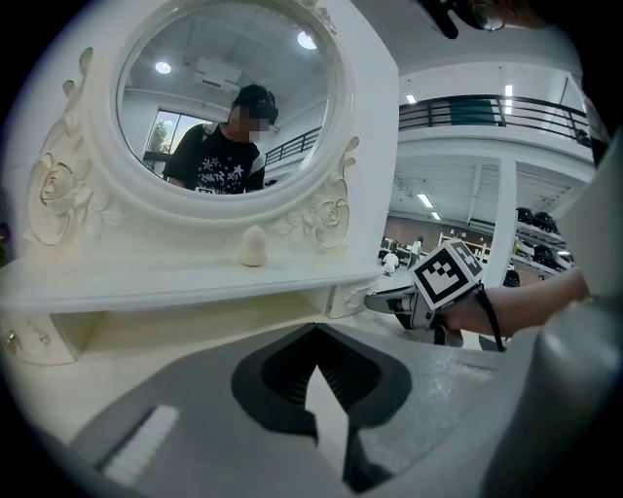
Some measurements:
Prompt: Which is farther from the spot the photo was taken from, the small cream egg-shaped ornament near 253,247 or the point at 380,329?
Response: The point at 380,329, I'd say.

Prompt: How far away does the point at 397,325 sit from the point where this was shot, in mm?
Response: About 265mm from the camera.

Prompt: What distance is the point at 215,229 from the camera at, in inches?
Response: Looks like 7.5in.

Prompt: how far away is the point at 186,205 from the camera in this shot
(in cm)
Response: Close to 15.7cm.

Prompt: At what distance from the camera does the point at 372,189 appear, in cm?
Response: 47.7cm or so.

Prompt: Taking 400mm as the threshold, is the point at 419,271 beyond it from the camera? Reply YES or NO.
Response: NO

